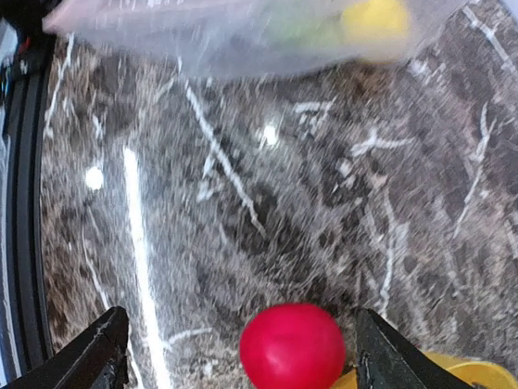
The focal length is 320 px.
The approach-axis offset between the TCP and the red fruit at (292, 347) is 0.053 meters.
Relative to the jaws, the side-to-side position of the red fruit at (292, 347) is 0.033 meters to the right.
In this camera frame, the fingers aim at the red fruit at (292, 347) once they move down.
